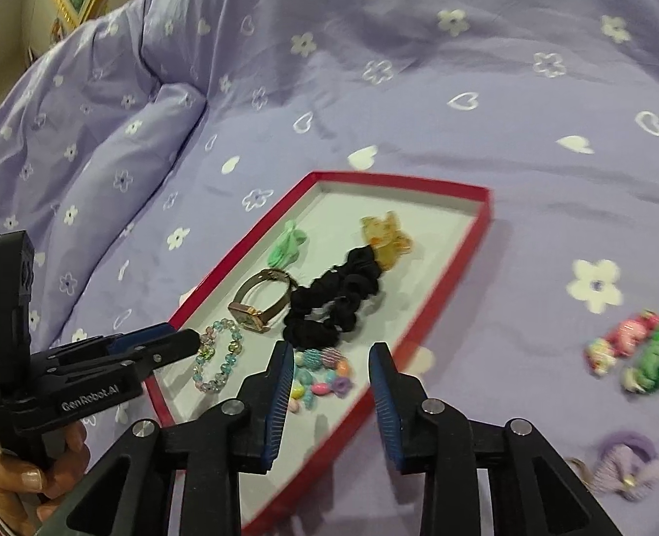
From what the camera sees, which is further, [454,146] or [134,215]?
[134,215]

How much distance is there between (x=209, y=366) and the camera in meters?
0.24

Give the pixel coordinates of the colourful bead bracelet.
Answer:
[319, 375]

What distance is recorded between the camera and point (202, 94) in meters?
0.61

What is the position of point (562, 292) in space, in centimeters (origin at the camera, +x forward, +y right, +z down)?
(15.4, 15.2, 1.5)

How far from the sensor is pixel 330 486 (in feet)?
0.46

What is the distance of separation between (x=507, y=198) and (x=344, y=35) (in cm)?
35.4

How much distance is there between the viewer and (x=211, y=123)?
1.936 ft

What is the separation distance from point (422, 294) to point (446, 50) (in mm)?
348

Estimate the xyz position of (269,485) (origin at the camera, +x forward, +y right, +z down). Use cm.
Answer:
(15.2, -3.8, 13.7)

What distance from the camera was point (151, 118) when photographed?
55.3 centimetres

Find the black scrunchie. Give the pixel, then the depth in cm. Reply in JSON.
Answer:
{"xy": [336, 298], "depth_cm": 20.2}

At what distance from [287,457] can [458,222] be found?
215 millimetres

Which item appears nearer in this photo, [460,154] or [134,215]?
[460,154]

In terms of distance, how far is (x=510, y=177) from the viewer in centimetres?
22.4

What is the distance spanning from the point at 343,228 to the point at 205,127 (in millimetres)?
514

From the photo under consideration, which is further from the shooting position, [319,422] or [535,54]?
[535,54]

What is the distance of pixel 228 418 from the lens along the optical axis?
0.07 m

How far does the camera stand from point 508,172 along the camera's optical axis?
8.91 inches
